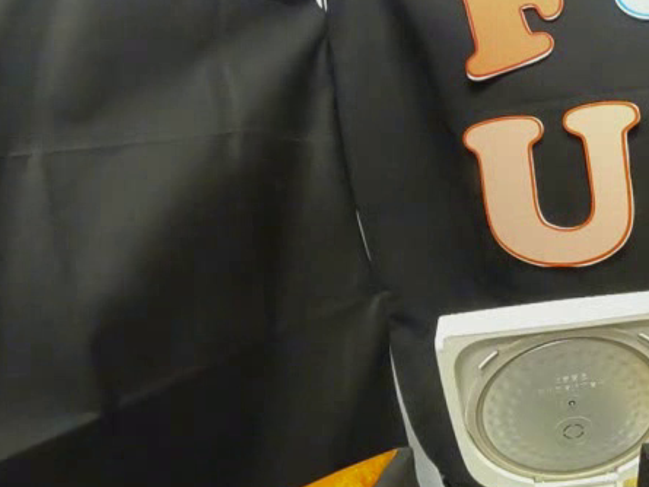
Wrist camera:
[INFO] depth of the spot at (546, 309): 14.6 inches
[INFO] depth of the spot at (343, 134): 43.7 inches
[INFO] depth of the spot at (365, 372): 39.0 inches
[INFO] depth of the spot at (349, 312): 39.6 inches
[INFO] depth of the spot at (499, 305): 34.7 inches
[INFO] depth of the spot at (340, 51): 43.3 inches
